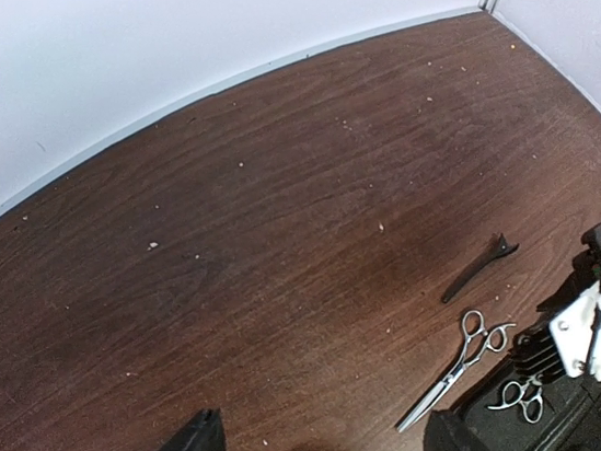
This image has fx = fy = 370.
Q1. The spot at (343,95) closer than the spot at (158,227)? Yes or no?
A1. No

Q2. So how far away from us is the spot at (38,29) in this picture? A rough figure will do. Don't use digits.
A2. Twelve inches

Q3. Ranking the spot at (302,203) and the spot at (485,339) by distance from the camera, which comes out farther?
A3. The spot at (302,203)

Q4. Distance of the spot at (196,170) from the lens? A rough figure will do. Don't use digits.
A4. Seventeen inches

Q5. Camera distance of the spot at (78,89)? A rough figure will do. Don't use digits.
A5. Fifteen inches

